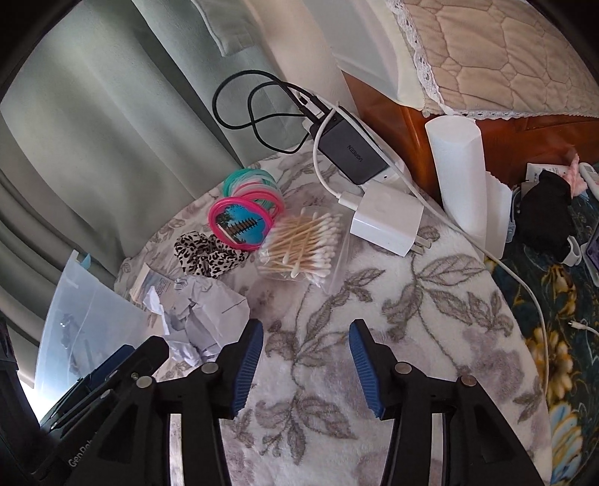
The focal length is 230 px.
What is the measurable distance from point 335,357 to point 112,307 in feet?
0.99

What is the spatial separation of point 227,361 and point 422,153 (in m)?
0.20

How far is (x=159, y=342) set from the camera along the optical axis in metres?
0.12

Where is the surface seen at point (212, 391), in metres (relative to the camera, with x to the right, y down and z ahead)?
(-0.031, 0.044, 0.066)

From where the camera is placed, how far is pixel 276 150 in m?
0.34

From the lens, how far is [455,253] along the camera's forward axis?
0.491 ft

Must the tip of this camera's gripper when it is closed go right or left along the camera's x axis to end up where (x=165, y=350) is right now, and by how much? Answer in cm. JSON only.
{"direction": "left", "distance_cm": 9.1}

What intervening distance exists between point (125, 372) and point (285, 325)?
5.04 inches

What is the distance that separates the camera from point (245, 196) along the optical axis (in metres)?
0.20

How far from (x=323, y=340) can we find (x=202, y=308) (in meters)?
0.10

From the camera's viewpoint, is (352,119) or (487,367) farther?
(352,119)

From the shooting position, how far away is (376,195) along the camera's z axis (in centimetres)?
16.8

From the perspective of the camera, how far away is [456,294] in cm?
13.5

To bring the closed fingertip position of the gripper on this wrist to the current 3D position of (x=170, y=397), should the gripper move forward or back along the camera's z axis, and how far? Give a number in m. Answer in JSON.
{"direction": "back", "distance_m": 0.069}

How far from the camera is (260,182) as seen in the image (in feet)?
0.73

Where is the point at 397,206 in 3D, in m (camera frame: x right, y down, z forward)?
(0.072, -0.044, 0.163)

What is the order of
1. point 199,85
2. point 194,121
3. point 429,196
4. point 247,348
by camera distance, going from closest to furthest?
1. point 247,348
2. point 429,196
3. point 199,85
4. point 194,121

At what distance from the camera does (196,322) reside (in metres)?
0.16

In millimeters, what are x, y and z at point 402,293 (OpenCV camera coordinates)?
(72, 22, 156)

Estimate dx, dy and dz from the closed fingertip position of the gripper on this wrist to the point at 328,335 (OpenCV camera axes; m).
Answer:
(0.017, 0.017, 0.035)

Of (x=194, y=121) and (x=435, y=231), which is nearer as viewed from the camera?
(x=435, y=231)

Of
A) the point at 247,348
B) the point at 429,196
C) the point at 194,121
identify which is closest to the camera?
the point at 247,348

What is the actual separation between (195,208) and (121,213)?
17.6 centimetres

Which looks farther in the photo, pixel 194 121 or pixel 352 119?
pixel 194 121

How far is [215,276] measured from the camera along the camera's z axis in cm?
25.0

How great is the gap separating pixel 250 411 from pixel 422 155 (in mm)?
258

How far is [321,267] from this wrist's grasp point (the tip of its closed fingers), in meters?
0.06
